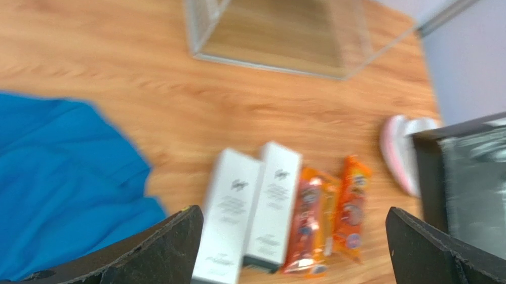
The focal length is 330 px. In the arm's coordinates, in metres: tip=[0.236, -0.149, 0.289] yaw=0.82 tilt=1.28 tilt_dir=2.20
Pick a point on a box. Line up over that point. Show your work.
Box: at (233, 183)
Going straight down, the gripper lands at: (159, 259)
Offset right in the picture ≈ 0.069 m
Offset up in the picture ≈ 0.095 m
Picture right, in the arm's axes = (cos(yaw), sin(yaw)) = (cos(0.82), sin(0.82)) = (0.682, 0.731)
Picture up, in the arm's axes = (-sin(yaw), cos(yaw)) = (-0.731, 0.682)
Move = offset right × picture right + offset up × picture up = 0.069 × (0.682, 0.731) + 0.095 × (-0.731, 0.682) = (-0.022, 0.115) m
Target = tip + move = (0.236, -0.149) + (-0.022, 0.115) = (0.214, -0.034) m
Distance to move = √((-0.022)² + 0.115²) = 0.117 m
Lined up before moving (within 0.02 m)? 0.117 ≥ 0.02, so no
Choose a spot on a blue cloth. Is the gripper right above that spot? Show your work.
Blue cloth: at (58, 203)
Going straight down, the gripper lands at: (159, 259)
Offset right in the picture ≈ -0.105 m
Offset up in the picture ≈ 0.041 m
Picture right, in the arm's axes = (cos(yaw), sin(yaw)) = (cos(0.82), sin(0.82)) = (0.682, 0.731)
Picture up, in the arm's axes = (-sin(yaw), cos(yaw)) = (-0.731, 0.682)
Move = offset right × picture right + offset up × picture up = -0.105 × (0.682, 0.731) + 0.041 × (-0.731, 0.682) = (-0.102, -0.049) m
Target = tip + move = (0.236, -0.149) + (-0.102, -0.049) = (0.134, -0.198) m
Distance to move = √((-0.102)² + (-0.049)²) = 0.113 m
Lined up (within 0.02 m)? 0.113 ≥ 0.02, so no
